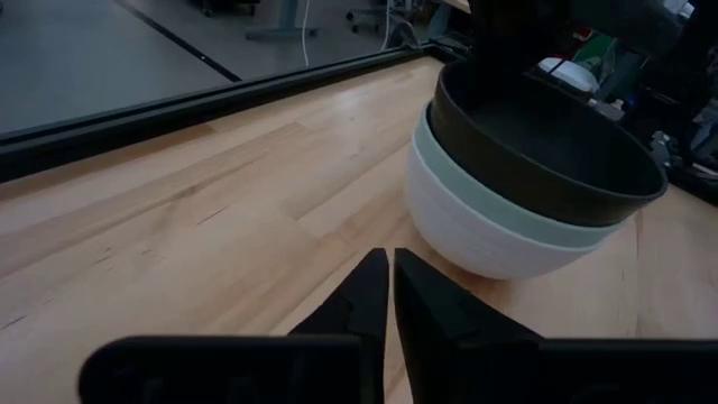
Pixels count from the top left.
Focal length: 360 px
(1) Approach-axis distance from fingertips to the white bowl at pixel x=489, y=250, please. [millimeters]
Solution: roughly 96 mm
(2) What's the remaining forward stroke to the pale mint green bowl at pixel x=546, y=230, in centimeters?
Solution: roughly 8.2 cm
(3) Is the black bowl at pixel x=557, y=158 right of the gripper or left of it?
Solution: right
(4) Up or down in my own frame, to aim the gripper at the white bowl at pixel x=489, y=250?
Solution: down
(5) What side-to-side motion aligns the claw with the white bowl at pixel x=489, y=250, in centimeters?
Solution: right by 6.5 cm
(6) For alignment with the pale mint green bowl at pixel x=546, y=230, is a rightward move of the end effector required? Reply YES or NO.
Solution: YES
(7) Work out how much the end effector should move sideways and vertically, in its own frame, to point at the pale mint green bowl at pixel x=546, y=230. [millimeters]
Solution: right by 89 mm and down by 23 mm
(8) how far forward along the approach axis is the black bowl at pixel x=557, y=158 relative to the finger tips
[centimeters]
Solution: roughly 18.4 cm
